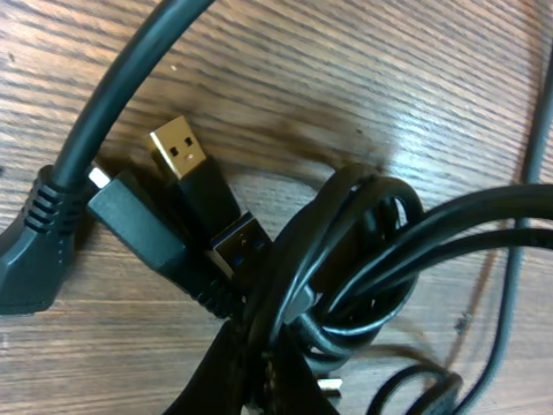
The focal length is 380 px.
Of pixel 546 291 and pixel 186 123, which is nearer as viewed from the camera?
pixel 186 123

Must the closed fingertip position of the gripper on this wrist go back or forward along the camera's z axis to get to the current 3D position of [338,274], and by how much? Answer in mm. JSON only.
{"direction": "forward", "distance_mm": 22}

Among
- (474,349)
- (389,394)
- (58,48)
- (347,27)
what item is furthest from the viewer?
(474,349)

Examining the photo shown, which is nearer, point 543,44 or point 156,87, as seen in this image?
point 156,87

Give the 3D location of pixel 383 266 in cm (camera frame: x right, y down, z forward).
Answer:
(3.2, 1.8, 11.3)

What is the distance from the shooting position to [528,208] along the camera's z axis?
0.287 feet

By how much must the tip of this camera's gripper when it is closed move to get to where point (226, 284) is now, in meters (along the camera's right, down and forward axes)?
(-0.007, -0.014, 0.003)

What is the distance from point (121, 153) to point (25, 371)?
67 mm

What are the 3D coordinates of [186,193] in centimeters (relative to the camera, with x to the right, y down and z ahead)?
(-2.1, -0.3, 8.8)

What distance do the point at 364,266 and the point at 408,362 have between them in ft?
0.30

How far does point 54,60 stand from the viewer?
7.7 centimetres

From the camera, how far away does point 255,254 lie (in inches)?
3.82

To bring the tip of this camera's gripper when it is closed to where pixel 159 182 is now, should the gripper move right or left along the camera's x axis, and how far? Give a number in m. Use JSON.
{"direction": "left", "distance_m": 0.024}

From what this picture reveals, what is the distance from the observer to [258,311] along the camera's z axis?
3.28 inches

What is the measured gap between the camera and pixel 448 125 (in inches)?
5.23

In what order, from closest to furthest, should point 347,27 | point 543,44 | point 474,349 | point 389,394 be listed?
point 347,27 < point 543,44 < point 389,394 < point 474,349

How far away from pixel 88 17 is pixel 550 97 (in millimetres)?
161

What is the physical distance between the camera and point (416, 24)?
112 mm

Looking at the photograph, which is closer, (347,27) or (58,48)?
(58,48)

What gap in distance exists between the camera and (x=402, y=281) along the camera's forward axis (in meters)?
0.12

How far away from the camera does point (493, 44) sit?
128mm

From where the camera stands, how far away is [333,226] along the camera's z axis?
92mm

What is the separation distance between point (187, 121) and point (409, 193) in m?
0.06

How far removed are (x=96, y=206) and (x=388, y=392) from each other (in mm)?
156

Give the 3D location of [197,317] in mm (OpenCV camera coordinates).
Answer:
(-25, 35, 117)

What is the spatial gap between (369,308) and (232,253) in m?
0.05

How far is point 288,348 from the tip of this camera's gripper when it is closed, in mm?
20
